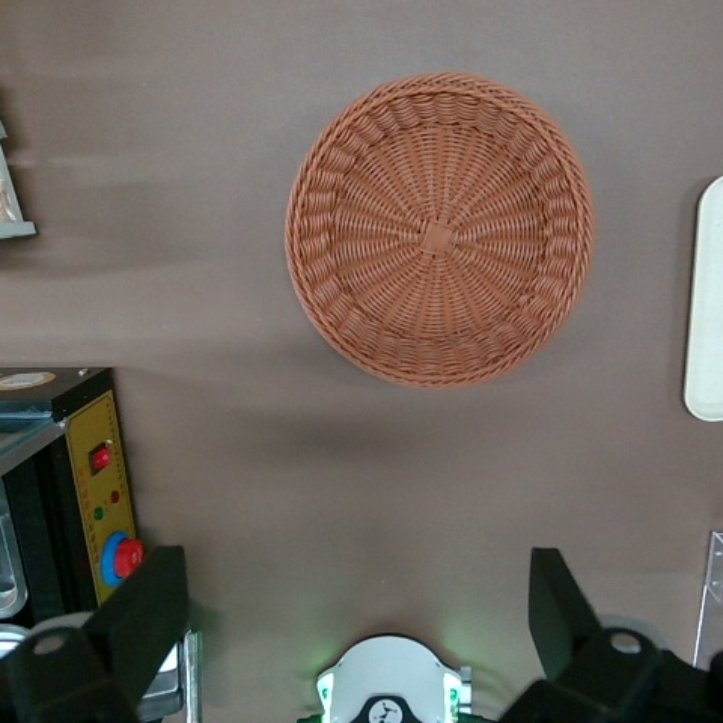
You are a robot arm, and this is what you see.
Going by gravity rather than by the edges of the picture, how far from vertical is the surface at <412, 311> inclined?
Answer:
Around 90 deg.
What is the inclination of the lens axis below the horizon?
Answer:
Around 74 deg.
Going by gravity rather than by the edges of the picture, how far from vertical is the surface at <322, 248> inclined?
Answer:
Around 39 deg.
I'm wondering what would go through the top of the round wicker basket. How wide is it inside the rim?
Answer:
Around 27.6 cm.
